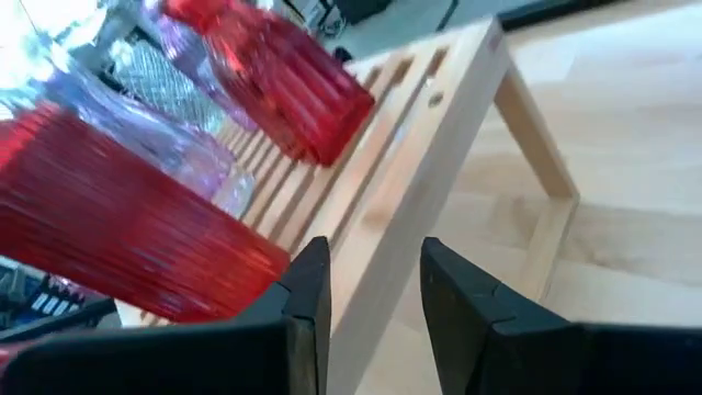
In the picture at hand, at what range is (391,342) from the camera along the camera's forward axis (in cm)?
31.5

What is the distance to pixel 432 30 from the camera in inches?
98.72

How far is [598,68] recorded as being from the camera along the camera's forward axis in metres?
0.328

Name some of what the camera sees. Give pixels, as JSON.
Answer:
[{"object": "red vase", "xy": [122, 221]}]

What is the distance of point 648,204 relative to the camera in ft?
0.785

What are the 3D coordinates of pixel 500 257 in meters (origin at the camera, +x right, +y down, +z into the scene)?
(0.124, 0.050, 0.290)

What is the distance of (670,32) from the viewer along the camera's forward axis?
0.981ft

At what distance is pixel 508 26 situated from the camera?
0.457 meters

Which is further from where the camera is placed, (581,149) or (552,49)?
(552,49)

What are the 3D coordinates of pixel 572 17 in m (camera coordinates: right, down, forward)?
(0.246, -0.198, 0.388)

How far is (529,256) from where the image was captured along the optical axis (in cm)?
27.5

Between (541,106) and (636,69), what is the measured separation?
0.251 feet

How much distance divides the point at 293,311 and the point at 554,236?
0.266 m

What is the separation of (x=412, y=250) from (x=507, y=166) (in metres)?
0.239

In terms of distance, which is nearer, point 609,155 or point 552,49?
point 609,155

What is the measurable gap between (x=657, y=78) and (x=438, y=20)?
101.37 inches

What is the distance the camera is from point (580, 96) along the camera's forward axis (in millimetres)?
325

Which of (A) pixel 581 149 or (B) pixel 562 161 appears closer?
(B) pixel 562 161
